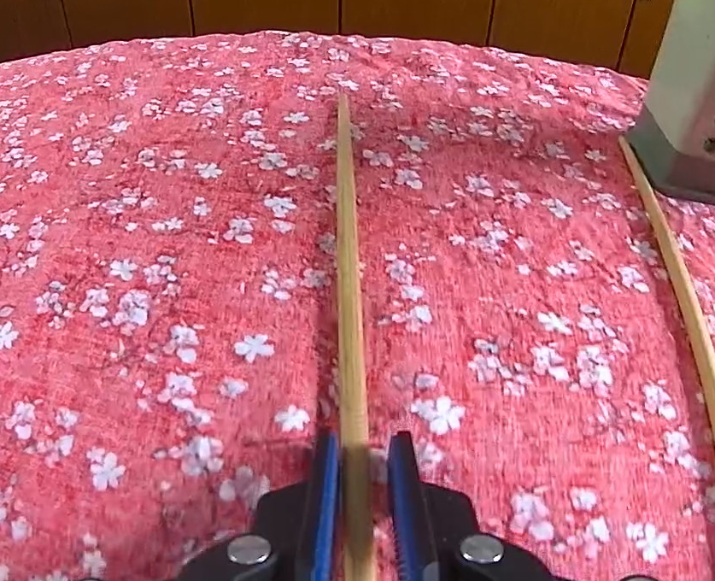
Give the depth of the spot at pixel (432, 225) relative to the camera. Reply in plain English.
Measured from the camera, the spot at pixel (432, 225) is 19.2 cm away.
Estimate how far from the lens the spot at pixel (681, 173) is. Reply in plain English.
The depth of the spot at pixel (681, 173) is 21.1 cm.
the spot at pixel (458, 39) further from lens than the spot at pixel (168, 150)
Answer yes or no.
Yes
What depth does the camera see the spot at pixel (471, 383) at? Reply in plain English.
The camera's distance to the spot at pixel (471, 383) comes out to 14.6 cm.
